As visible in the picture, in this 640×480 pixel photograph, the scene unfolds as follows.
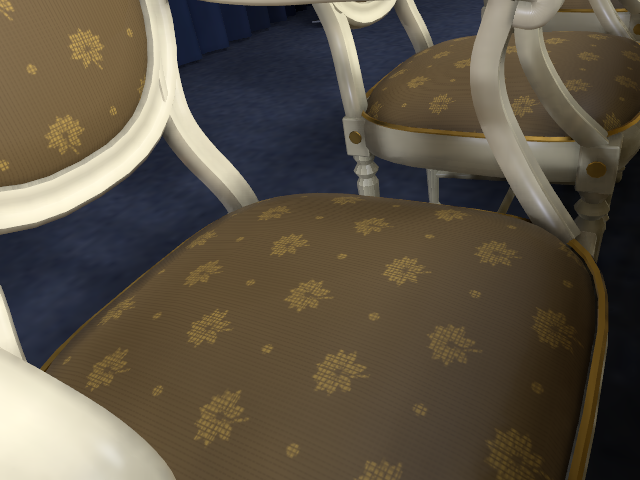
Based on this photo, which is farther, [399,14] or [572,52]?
[399,14]

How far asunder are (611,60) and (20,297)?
54.86 inches

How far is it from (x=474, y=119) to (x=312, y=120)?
135.4cm

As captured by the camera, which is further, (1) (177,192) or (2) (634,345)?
(1) (177,192)

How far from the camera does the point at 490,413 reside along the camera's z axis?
0.326m

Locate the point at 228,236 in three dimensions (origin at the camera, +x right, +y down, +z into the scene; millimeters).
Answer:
(-94, -4, 534)

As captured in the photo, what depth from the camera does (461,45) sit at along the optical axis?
0.934 meters

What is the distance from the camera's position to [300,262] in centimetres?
45.7

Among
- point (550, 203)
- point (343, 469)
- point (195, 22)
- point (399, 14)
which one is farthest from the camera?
point (195, 22)

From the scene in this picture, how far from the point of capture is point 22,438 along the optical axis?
4.24 inches

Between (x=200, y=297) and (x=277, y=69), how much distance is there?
2468mm

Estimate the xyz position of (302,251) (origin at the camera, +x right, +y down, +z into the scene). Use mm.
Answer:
(-16, 10, 473)

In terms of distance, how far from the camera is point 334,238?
0.485m

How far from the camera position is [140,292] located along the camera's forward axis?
1.601 feet

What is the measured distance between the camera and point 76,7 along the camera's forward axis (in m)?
0.465

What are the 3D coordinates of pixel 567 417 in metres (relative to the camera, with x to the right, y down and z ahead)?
(0.163, 0.117, 0.343)

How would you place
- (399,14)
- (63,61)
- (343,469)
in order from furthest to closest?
(399,14)
(63,61)
(343,469)

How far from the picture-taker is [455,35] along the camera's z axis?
271.5cm

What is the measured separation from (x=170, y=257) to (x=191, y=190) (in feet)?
3.880

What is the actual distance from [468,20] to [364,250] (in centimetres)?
287.7

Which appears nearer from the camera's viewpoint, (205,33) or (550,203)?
(550,203)

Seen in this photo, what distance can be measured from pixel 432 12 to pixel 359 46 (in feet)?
2.354

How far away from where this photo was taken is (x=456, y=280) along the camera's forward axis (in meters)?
0.416
